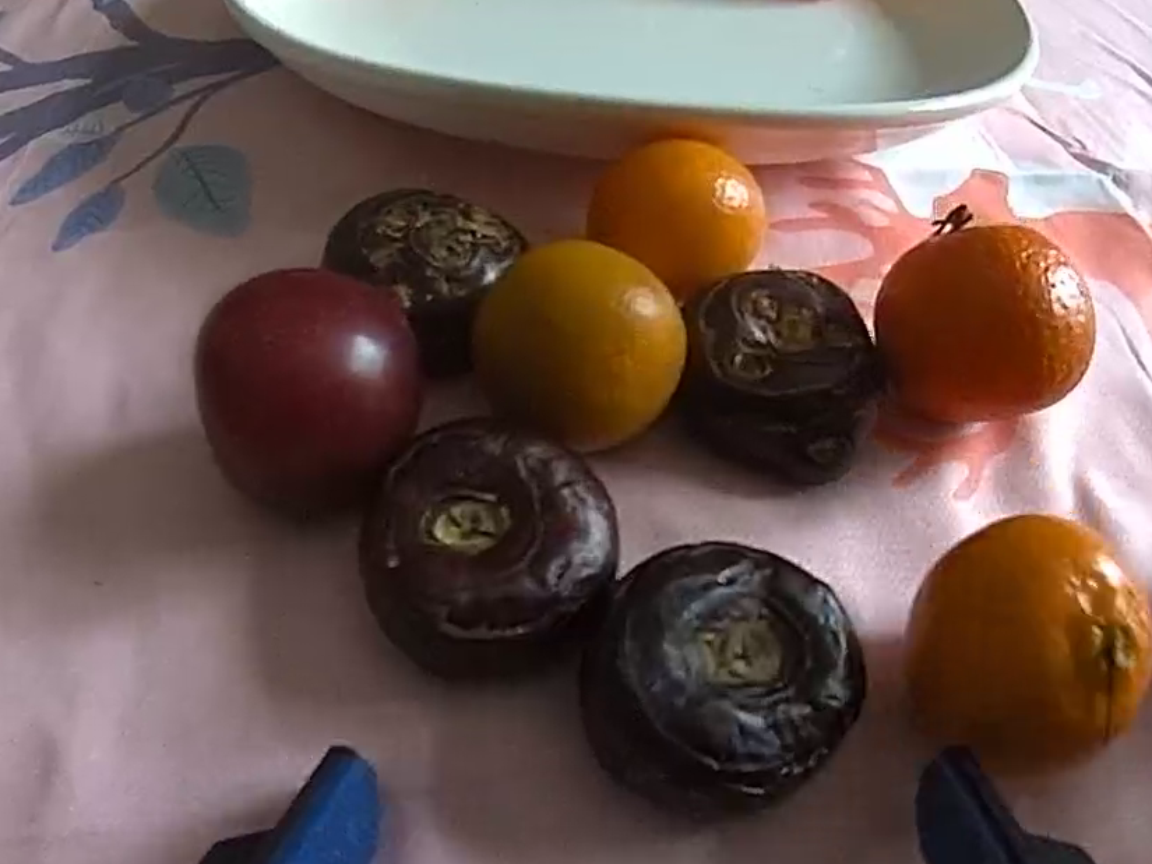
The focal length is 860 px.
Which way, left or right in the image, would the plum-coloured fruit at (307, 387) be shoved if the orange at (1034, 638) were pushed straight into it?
left
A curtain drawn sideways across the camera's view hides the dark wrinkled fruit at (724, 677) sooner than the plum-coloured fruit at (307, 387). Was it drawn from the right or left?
right
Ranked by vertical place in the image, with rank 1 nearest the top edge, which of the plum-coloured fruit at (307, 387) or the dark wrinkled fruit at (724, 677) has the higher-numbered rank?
the dark wrinkled fruit
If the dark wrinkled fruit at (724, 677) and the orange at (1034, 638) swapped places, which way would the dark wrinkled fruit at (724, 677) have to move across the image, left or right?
right
